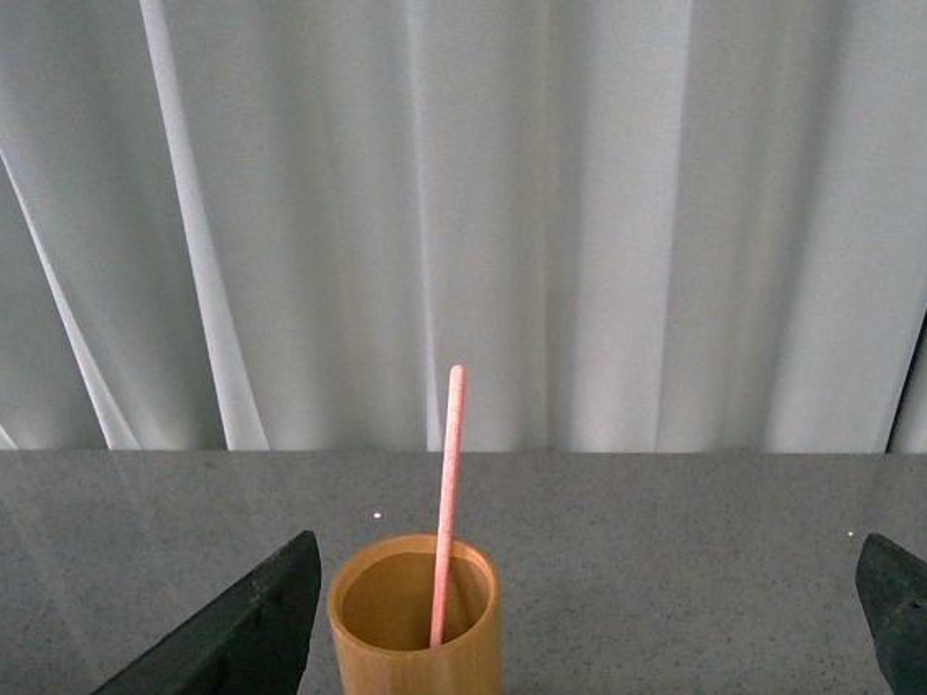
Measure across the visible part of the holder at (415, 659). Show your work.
Real size ≈ 7.4 cm
Edges: (340, 663), (500, 661)
Apparent size = sqrt((500 - 340)^2 + (663 - 661)^2) = 160 px
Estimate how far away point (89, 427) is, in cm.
65.6
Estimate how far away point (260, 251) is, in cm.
53.7
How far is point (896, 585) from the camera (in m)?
0.090
